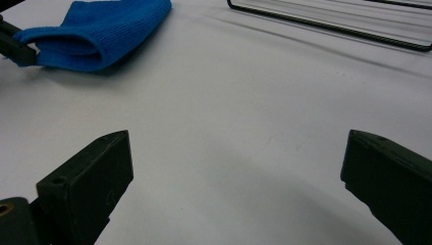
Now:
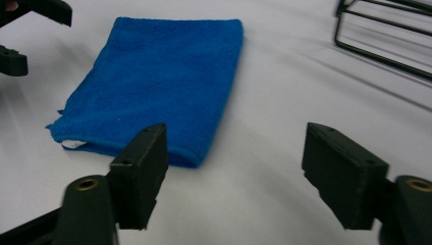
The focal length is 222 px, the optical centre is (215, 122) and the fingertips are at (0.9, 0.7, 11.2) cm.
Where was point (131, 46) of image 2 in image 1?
[84, 20]
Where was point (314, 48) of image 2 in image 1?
[215, 11]
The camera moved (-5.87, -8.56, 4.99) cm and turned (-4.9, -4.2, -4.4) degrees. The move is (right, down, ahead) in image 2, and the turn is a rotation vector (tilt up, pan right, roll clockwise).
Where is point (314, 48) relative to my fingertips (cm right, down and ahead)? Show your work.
Match in image 1: (215, 11)
Lens distortion: small
Corrected for the turn = (215, 11) rotated by (4.9, 4.2, 4.4) degrees = (241, -13)
Shift in x = 241 − 314 = -73 px
Pixels from centre = 241 − 215 = 26 px
Depth = (focal length × move right − pixels from centre × move ahead) ÷ shift = (222 × (-5.87) − 26 × 4.99) ÷ (-73) = (-1303.14 − 129.74) ÷ (-73) = -1432.88 ÷ (-73) = 19.6 cm
Right of the camera = (x − centre x) × depth ÷ focal length = (314 − 215) × 19.6 ÷ 222 = 8.7 cm
Down from the camera = (y − centre y) × depth ÷ focal length = (48 − 122) × 19.6 ÷ 222 = -6.5 cm
From the fingertips = (right, down, depth) − fingertips = (8.7, -6.5, 19.6) − (0.9, 0.7, 11.2) = (7.8, -7.2, 8.4) cm
Is that point where the fingertips would close? no
